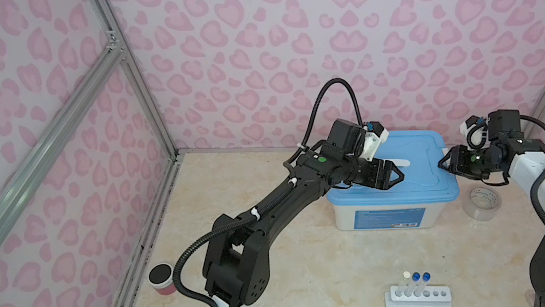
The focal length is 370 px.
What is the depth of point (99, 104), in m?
0.901
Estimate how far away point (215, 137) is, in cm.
123.0
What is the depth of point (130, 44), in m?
0.966
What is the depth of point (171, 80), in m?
1.062
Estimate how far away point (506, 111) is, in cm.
75.5
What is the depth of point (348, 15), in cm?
93.4
